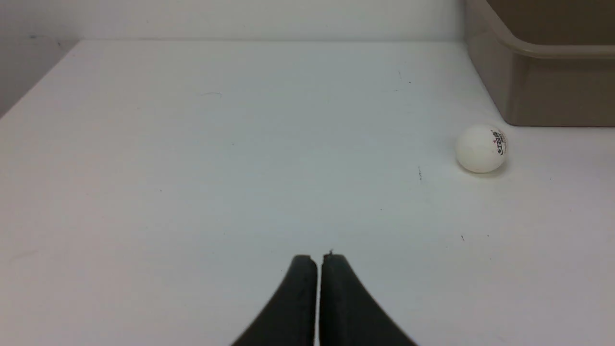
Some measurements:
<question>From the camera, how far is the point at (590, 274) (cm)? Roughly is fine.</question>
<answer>Approximately 28 cm.</answer>
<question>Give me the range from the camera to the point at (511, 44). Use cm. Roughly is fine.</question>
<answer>The depth is 34 cm.</answer>
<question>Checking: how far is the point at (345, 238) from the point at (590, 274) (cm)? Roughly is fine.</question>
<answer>Looks like 16 cm.</answer>
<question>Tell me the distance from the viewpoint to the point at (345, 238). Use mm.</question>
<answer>Around 305 mm.</answer>
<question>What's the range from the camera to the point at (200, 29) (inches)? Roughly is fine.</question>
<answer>Roughly 21 in.</answer>
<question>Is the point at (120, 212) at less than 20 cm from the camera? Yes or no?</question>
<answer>No</answer>
